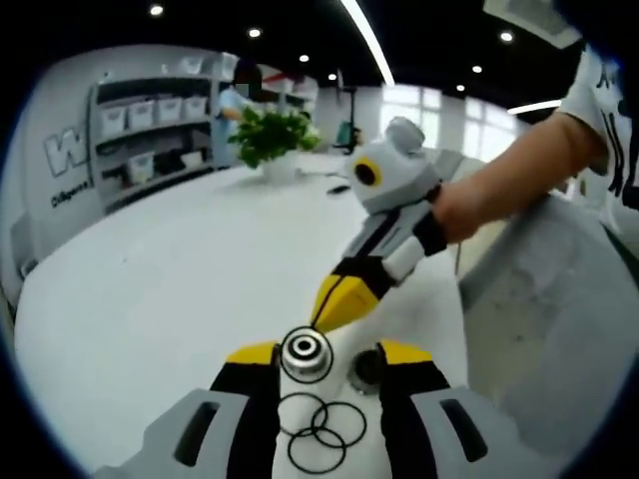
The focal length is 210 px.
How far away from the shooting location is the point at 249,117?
687 mm

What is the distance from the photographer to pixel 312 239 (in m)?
0.39

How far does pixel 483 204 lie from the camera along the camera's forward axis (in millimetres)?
175

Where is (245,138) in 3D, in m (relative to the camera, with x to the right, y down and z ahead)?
(-0.294, -0.398, 0.670)

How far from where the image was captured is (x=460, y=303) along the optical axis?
0.798 ft

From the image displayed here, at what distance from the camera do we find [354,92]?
175.3 cm

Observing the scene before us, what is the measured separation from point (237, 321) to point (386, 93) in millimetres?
5628

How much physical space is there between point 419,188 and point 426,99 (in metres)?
5.49

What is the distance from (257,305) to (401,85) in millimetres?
5663

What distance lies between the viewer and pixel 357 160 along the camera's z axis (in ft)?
0.58

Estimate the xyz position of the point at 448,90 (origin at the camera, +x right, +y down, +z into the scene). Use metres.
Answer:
(2.937, -3.713, 3.381)

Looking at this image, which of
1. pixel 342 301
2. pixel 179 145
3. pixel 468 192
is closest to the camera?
pixel 342 301

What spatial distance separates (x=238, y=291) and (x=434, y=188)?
26.1cm

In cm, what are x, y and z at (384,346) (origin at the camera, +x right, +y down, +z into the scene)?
(3.1, 5.2, 9.8)

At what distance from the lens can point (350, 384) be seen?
157mm

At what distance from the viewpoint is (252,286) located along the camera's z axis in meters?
0.27

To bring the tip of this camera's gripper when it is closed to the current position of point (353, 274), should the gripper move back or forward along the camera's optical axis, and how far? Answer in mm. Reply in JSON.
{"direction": "forward", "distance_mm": 41}

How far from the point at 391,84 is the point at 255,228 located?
215.88 inches

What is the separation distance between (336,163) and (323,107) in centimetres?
431.0

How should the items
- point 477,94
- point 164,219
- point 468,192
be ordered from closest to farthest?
point 468,192 → point 164,219 → point 477,94

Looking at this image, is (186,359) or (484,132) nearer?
(186,359)

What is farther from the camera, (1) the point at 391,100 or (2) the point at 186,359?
(1) the point at 391,100

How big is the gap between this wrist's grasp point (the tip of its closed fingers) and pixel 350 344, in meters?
0.10

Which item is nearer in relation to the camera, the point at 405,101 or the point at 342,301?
the point at 342,301

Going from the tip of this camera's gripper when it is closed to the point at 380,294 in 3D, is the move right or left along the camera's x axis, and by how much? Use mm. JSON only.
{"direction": "right", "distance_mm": 37}

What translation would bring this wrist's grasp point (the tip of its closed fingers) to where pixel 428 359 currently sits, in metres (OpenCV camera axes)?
(0.044, -0.007, -0.037)

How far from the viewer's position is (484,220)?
0.602 feet
